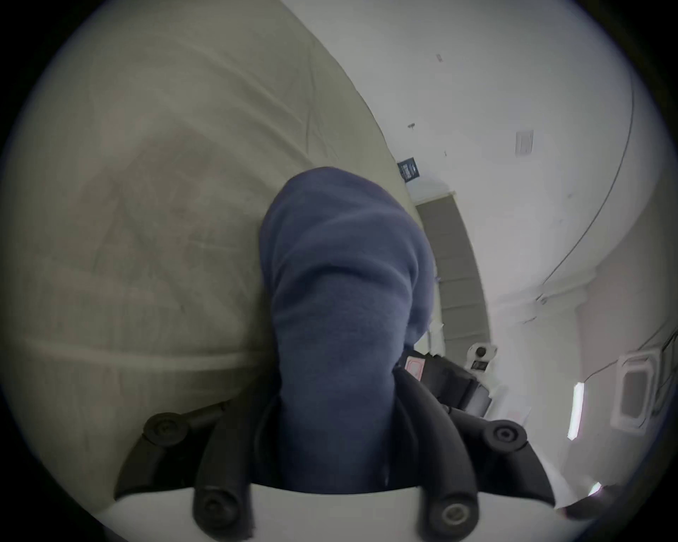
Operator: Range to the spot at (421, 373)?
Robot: Maybe 17.0 centimetres.
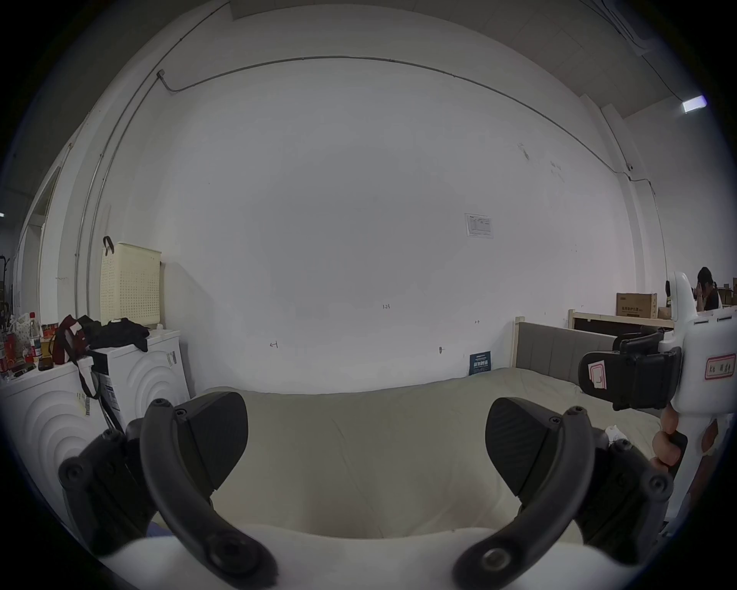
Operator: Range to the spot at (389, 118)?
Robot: Maybe 120.8 centimetres.
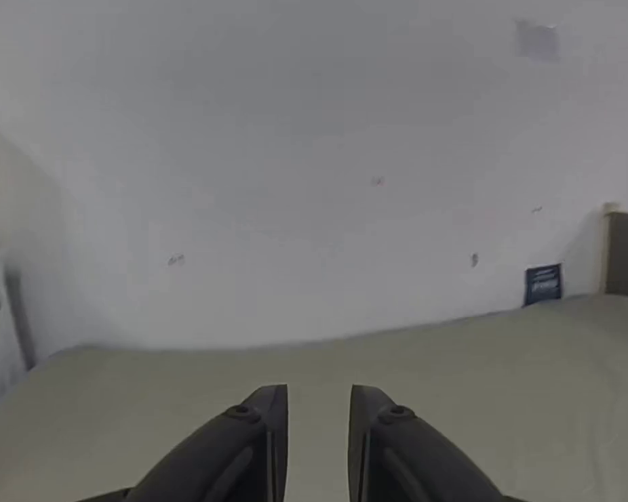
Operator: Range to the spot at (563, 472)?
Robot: Maybe 46.7 centimetres.
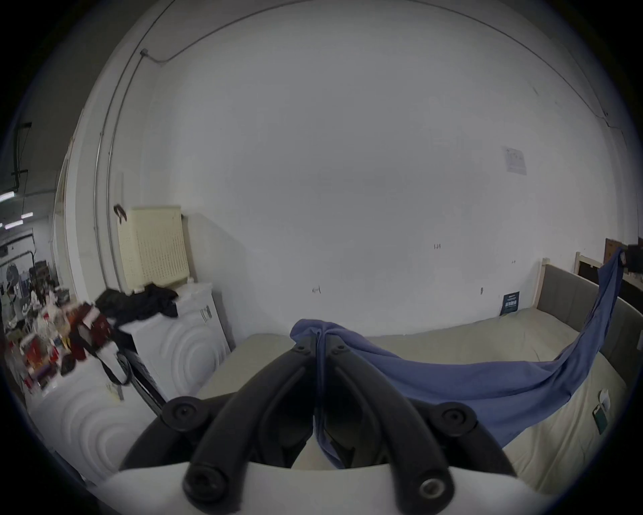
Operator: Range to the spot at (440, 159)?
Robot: Maybe 75.9 centimetres.
